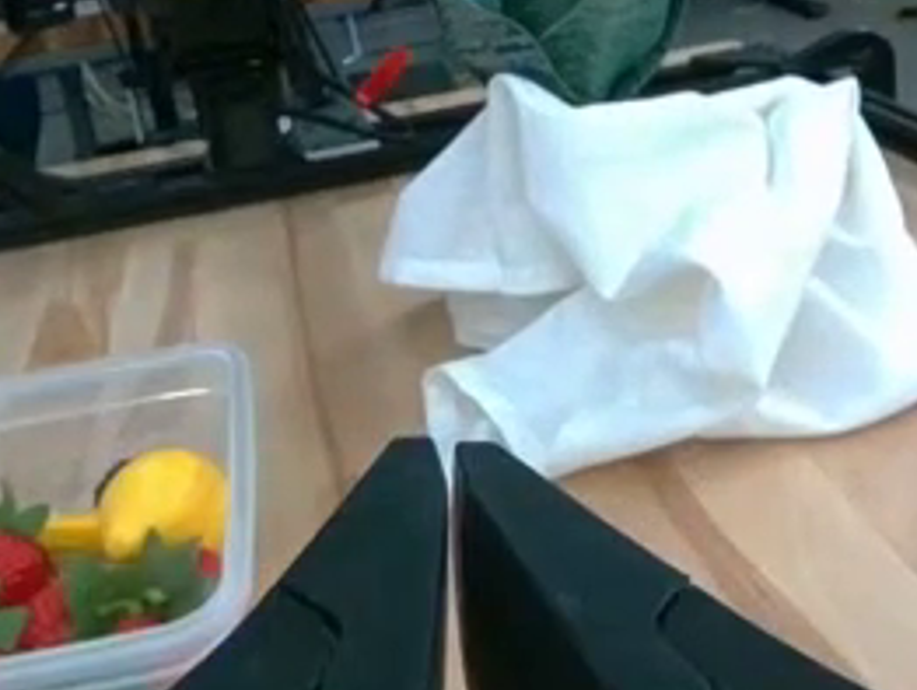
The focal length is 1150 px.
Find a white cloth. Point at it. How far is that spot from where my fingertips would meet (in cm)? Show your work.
Where the fingertips would meet: pixel (477, 490), depth ≈ 10.9 cm
White cloth: pixel (663, 246), depth ≈ 39.7 cm
Ahead = object depth − fingertip depth = 39.7 − 10.9 = 28.8 cm
Right of the fingertips ≈ 9.2 cm
Down from the fingertips ≈ -3.5 cm
Total distance = √(ahead² + right² + down²) = √(28.8² + 9.2² + (-3.5)²) = 30.4 cm
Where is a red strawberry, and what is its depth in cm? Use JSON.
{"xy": [1, 558], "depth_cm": 35.6}
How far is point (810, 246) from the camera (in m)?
0.39
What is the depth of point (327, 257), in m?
0.63
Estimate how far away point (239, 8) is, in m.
0.68
